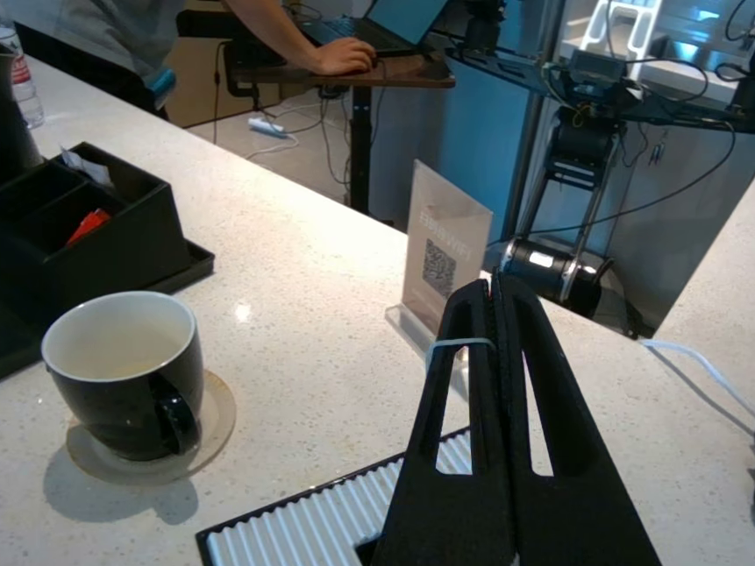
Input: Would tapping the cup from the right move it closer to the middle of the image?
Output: no
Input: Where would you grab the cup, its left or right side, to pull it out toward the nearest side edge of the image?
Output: left
